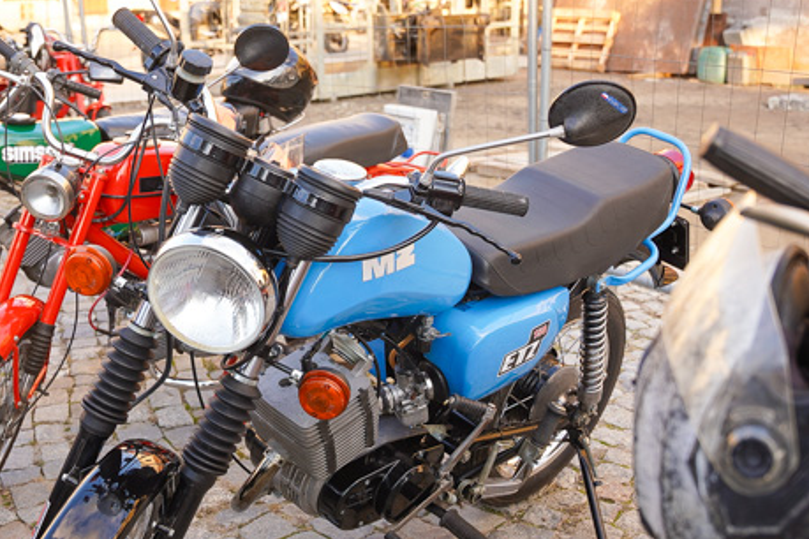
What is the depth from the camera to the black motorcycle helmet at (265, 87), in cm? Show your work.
Edge pixels: (224, 83), (317, 83)
Actual span parallel to the image plane ≈ 20.9 cm
Apparent span = 317 - 224 = 93 px
Focal length ≈ 1040 px
Distance = focal length · actual span / apparent span = 1040 · 20.9 / 93 = 233.7 cm
